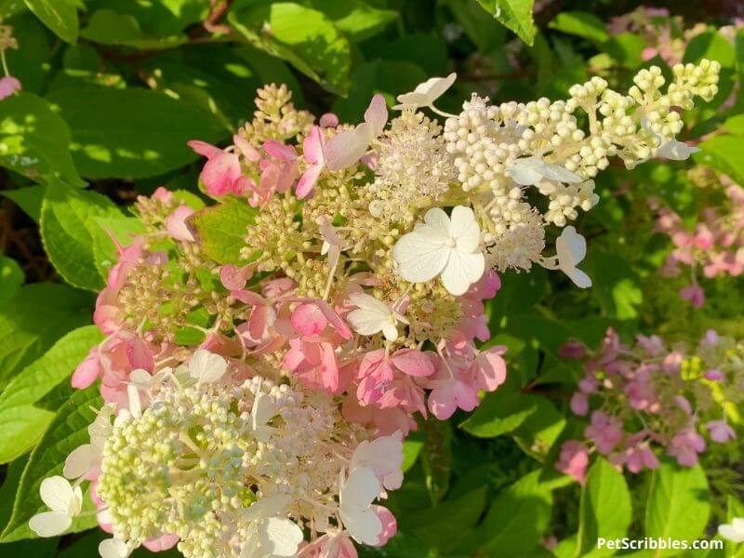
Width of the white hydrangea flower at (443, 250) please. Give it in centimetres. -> 3.1 cm
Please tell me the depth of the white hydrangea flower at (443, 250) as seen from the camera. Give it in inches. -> 14.4 in
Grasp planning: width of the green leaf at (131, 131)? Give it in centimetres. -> 4.7 cm
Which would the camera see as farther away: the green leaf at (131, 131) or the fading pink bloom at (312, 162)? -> the green leaf
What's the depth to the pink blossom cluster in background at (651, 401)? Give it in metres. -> 0.631 m
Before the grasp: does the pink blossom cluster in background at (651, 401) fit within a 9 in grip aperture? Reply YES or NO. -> YES
